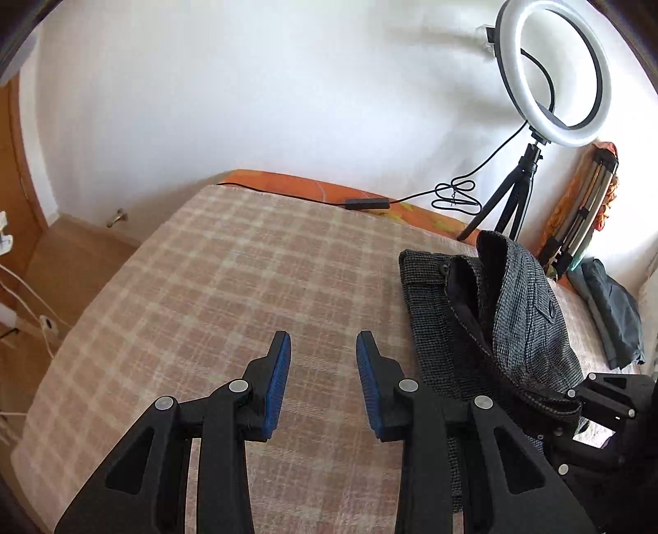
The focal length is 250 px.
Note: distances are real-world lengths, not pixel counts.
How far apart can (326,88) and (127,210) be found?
2.237ft

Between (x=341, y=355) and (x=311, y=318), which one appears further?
(x=311, y=318)

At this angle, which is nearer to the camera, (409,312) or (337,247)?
(409,312)

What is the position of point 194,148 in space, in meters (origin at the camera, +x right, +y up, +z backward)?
(-0.270, 0.257, -0.429)

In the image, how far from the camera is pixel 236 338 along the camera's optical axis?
0.199m

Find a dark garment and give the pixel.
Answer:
(613, 312)

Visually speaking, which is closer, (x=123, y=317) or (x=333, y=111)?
(x=123, y=317)

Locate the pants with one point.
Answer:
[506, 312]

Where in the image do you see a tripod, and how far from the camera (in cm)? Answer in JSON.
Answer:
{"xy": [514, 193], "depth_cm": 30.9}

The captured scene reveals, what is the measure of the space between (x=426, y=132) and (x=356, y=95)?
4.94 inches

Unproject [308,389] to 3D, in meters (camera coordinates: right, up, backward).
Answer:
(-0.013, -0.089, -0.178)

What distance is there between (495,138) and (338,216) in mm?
301

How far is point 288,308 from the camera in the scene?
229 millimetres

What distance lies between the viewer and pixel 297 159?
0.417 meters

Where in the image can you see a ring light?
[553, 74]

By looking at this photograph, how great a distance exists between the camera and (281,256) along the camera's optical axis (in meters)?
0.275

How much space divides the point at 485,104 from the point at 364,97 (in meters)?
0.197

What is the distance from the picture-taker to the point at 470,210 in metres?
0.357

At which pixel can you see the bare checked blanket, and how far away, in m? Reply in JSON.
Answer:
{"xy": [230, 267], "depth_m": 0.254}

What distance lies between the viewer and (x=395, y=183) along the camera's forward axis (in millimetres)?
411

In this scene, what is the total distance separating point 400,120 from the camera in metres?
0.331

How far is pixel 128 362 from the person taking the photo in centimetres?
16.0
